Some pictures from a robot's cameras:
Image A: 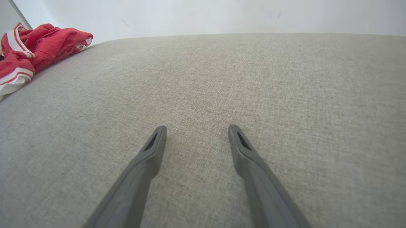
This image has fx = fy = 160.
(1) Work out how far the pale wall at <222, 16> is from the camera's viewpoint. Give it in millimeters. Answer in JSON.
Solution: {"estimate_mm": 450}
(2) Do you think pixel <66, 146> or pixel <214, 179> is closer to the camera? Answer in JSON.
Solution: {"estimate": "pixel <214, 179>"}
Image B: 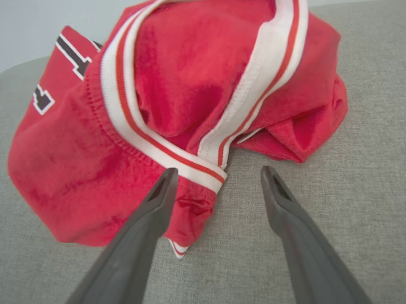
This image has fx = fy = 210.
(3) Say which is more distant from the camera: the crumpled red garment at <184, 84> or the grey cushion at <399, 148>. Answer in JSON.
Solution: {"estimate": "grey cushion"}
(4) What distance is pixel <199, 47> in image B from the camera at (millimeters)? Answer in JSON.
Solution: {"estimate_mm": 99}
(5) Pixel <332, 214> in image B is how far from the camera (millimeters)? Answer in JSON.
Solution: {"estimate_mm": 119}
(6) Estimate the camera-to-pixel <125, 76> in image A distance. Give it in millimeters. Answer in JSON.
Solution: {"estimate_mm": 191}
